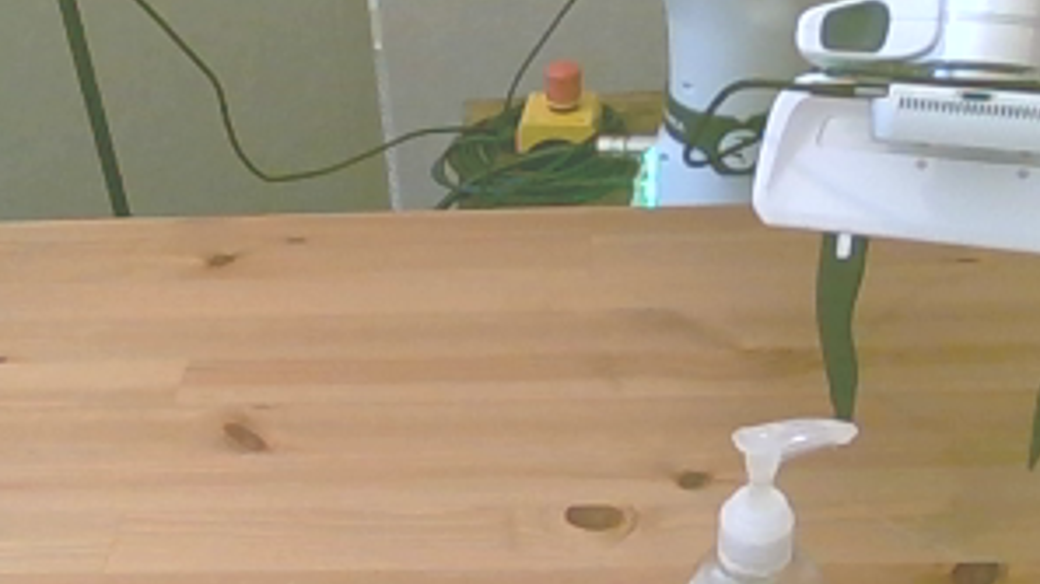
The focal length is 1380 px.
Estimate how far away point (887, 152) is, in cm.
63.6
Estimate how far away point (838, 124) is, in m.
0.65
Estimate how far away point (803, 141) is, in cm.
64.9
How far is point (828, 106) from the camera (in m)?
0.65
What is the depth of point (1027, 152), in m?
0.62
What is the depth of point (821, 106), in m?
0.65
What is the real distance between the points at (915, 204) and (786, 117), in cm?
7.2
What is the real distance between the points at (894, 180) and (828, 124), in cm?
4.1
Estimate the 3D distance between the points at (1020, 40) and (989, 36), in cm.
1.3
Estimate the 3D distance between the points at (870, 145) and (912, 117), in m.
0.02
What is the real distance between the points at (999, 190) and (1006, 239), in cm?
2.2
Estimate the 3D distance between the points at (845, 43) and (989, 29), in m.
0.06
